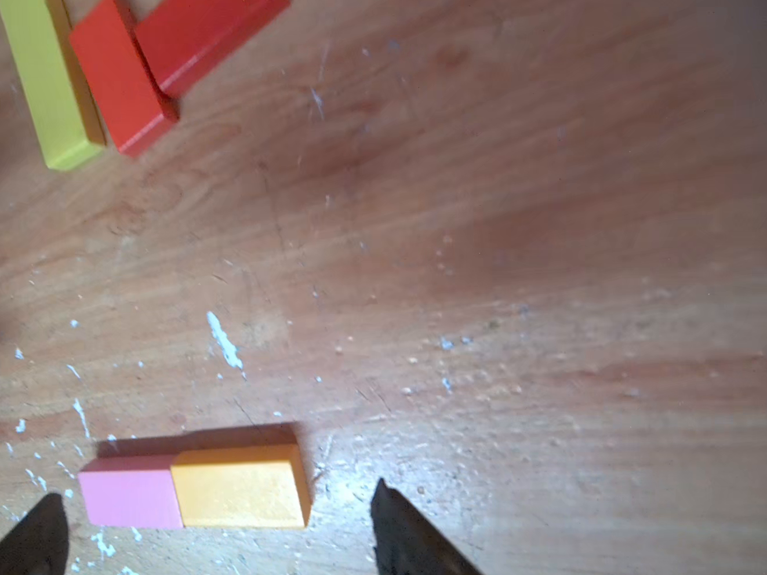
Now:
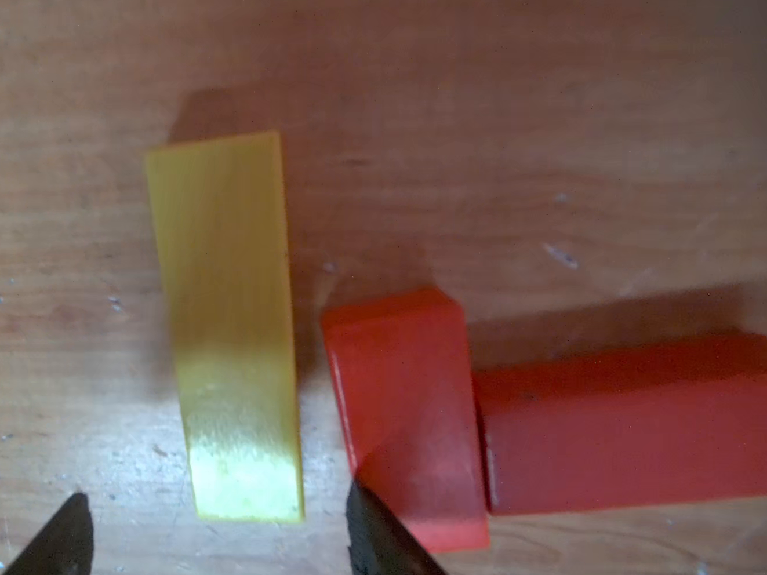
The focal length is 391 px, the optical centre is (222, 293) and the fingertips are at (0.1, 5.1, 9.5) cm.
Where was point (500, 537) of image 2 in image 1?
[205, 131]
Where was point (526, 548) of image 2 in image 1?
[221, 131]
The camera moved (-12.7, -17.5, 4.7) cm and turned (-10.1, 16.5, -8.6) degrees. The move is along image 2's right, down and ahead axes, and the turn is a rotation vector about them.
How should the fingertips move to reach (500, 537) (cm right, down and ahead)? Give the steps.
In image 1: (205, 131)
Lens distortion: small
Corrected for the turn = (205, 131) rotated by (10.1, -16.5, 8.6) degrees = (115, 22)
Disparity in y = 22 - 537 = -515 px
Pixels from centre = 22 - 293 = -271 px
Depth = (focal length * move down - pixels from centre * move ahead) / disparity = (391 * (-17.5) - (-271) * 4.7) / (-515) = (-6842.5 - (-1273.7)) / (-515) = -5568.8 / (-515) = 10.8 cm
Right of the camera: about 7.7 cm
Down from the camera: about 6.3 cm
Offset = (right, down, depth) - fingertips = (7.7, 6.3, 10.8) - (0.1, 5.1, 9.5) = (7.6, 1.2, 1.3) cm
Would the fingertips close on that exact spot? no
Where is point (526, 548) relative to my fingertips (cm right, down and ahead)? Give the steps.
In image 1: (221, 131)
Lens distortion: small
Corrected for the turn = (221, 131) rotated by (10.1, -16.5, 8.6) degrees = (133, 28)
Disparity in y = 28 - 548 = -520 px
Pixels from centre = 28 - 293 = -265 px
Depth = (focal length * move down - pixels from centre * move ahead) / disparity = (391 * (-17.5) - (-265) * 4.7) / (-520) = (-6842.5 - (-1245.5)) / (-520) = -5597 / (-520) = 10.8 cm
Right of the camera: about 8.4 cm
Down from the camera: about 6.6 cm
Offset = (right, down, depth) - fingertips = (8.4, 6.6, 10.8) - (0.1, 5.1, 9.5) = (8.3, 1.5, 1.3) cm
Would the fingertips close on that exact spot? no
